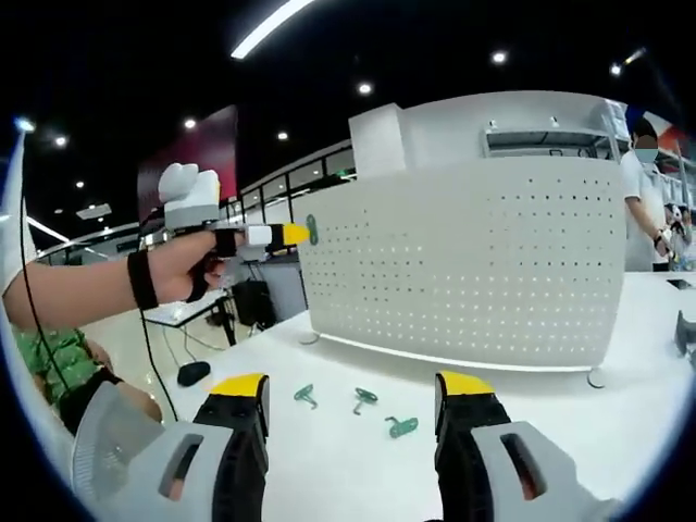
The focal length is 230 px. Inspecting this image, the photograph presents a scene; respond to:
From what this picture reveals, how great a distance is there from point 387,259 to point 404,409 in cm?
27.4

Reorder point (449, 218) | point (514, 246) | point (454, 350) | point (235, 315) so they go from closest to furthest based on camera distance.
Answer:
point (514, 246), point (449, 218), point (454, 350), point (235, 315)

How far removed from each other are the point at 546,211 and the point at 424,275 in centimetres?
24.5

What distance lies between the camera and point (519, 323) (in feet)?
1.01

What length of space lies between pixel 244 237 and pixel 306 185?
4.50 metres

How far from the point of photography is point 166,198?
17.8cm

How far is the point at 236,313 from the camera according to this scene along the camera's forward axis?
3103 millimetres

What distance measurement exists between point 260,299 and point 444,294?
2.49 meters

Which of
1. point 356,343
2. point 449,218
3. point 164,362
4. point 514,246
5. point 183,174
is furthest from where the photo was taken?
point 164,362

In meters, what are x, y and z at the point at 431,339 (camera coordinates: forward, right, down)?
(0.420, 0.156, 0.139)

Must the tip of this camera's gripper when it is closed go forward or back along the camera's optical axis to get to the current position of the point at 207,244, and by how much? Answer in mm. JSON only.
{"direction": "forward", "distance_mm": 76}

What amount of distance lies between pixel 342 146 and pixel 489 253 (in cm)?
399.2

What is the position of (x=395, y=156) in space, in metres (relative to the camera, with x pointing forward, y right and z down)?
(2.477, 0.517, -1.350)

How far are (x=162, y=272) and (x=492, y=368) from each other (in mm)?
521

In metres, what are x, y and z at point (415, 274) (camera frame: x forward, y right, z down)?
(0.409, 0.117, 0.010)

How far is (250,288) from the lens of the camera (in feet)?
8.15

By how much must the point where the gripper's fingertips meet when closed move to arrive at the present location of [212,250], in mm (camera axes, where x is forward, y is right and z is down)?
(95, -166, -76)

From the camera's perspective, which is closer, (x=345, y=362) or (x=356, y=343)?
(x=345, y=362)

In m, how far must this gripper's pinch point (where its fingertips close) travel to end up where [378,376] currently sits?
0.32

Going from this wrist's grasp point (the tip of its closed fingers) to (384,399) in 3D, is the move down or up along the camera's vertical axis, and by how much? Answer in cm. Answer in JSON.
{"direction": "down", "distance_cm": 16.5}

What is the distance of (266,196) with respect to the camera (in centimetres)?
500.8

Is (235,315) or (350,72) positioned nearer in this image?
(350,72)

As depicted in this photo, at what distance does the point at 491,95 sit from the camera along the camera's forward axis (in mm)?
1799

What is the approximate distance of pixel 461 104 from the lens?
6.761 ft

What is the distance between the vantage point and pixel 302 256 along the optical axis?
57.6 cm

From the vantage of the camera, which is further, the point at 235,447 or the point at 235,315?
the point at 235,315

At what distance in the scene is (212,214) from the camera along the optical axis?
204mm
